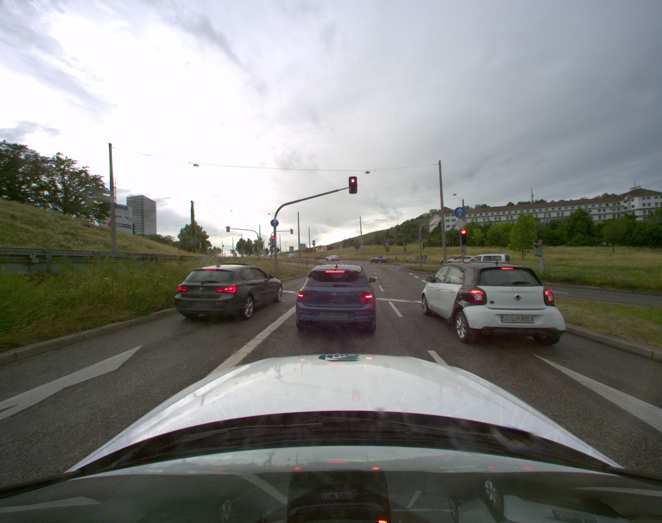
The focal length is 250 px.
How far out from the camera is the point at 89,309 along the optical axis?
5359 millimetres

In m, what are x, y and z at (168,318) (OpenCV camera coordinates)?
(-4.44, 1.53, 6.59)

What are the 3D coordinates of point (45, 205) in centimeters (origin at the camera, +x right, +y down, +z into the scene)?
(-4089, -757, 3493)

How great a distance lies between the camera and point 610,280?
14.3 m

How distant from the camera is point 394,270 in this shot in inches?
1120

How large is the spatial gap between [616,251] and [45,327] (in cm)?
6731

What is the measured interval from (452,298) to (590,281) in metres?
16.2

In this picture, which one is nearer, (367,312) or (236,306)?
(367,312)

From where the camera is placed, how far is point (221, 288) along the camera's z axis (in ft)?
19.3

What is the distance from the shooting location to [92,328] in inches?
202

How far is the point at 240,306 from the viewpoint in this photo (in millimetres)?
6223

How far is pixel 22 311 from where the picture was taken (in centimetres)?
449

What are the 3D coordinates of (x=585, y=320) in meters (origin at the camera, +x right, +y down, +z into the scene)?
(5.78, 1.38, 5.73)

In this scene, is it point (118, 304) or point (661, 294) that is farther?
point (661, 294)

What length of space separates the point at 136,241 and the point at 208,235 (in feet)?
137

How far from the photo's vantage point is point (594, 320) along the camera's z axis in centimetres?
573

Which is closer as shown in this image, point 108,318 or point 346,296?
point 346,296

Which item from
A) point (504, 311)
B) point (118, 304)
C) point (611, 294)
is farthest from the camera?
point (611, 294)

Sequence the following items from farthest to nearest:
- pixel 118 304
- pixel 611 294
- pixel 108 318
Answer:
pixel 611 294 → pixel 118 304 → pixel 108 318

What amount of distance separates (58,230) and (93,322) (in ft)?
95.8

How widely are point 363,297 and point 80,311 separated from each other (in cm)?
611

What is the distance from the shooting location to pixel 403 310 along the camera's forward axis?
296 inches

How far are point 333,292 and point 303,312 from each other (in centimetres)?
72
